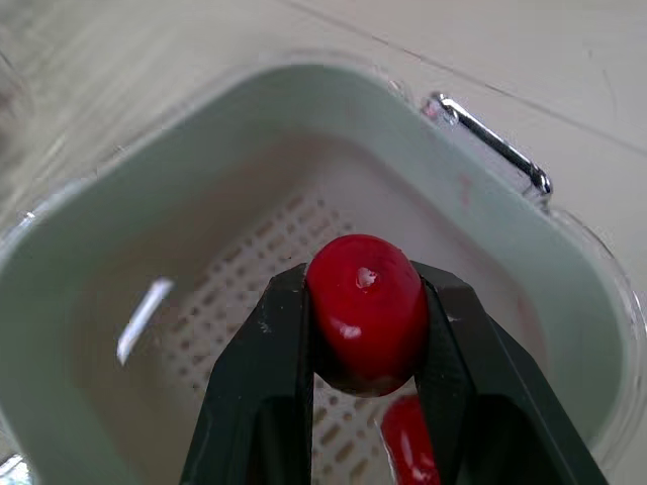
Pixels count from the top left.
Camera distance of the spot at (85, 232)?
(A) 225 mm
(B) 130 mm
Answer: (B)
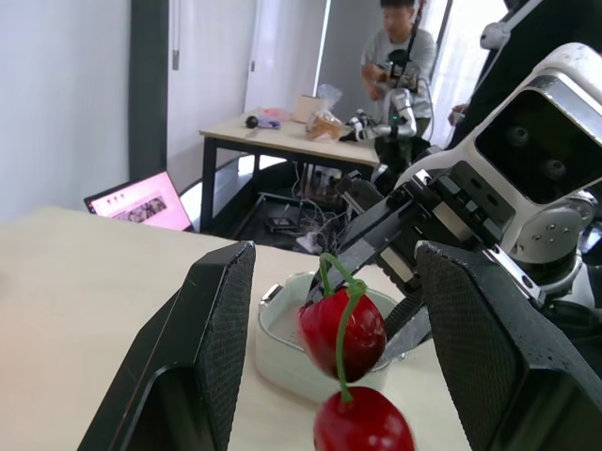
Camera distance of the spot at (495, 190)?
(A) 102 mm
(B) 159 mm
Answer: (B)
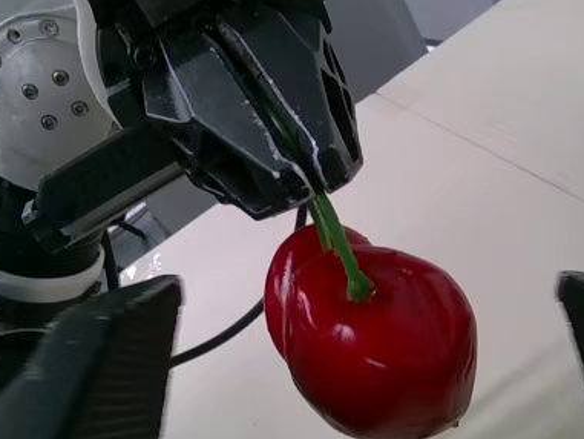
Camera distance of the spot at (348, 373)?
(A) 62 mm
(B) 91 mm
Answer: (B)
